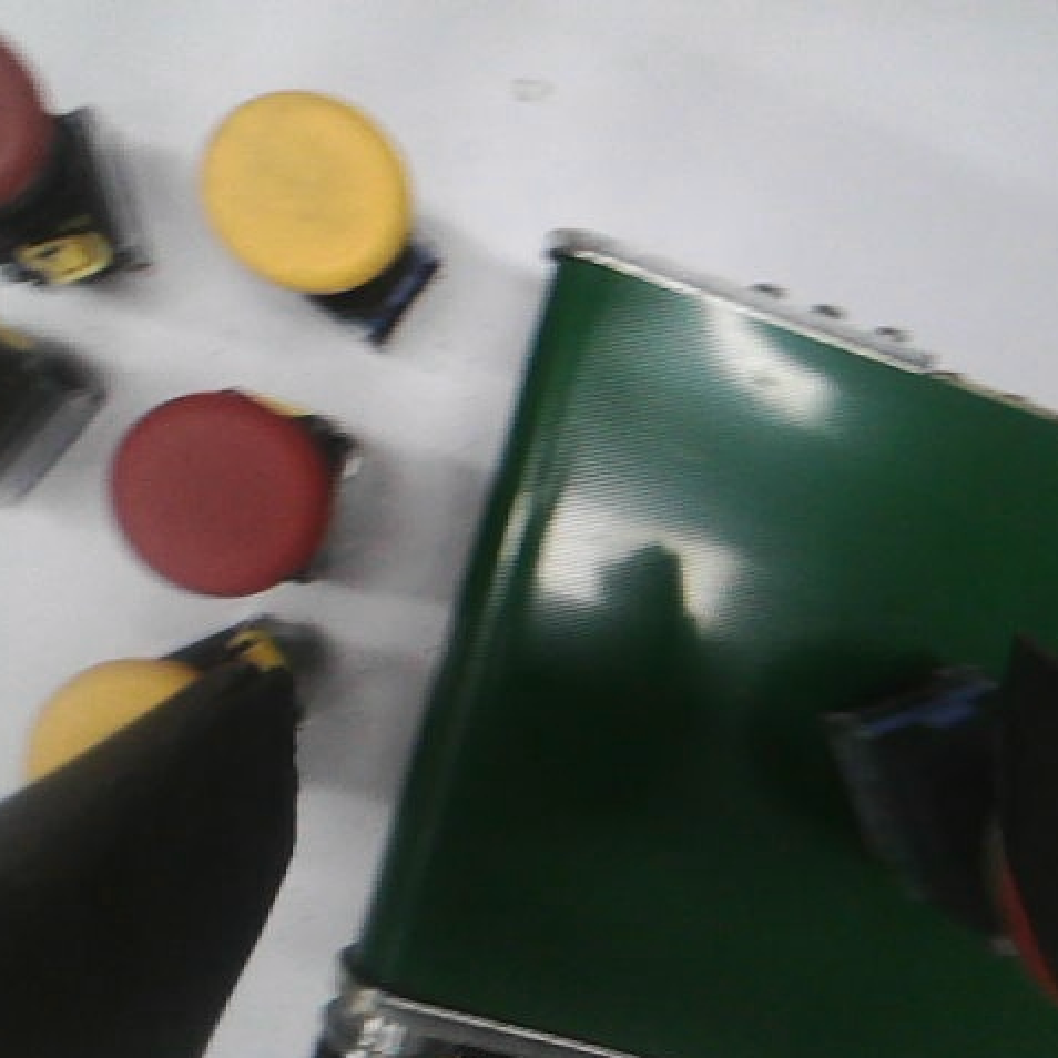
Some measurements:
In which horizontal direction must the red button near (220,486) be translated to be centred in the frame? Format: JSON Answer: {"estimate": "right"}
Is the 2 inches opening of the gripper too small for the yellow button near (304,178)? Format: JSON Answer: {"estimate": false}
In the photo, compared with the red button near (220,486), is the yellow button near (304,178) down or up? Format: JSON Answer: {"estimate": "up"}
